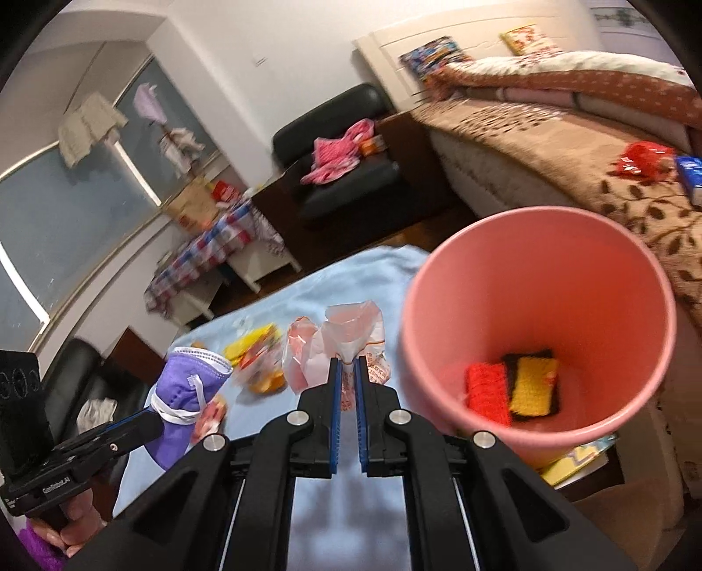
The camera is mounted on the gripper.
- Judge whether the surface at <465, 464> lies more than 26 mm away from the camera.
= yes
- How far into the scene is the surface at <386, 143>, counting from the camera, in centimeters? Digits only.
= 106.3
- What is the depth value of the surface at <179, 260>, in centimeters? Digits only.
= 152.8
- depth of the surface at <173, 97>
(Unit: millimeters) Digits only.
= 1341
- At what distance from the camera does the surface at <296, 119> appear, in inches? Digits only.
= 60.0
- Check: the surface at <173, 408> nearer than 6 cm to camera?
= no
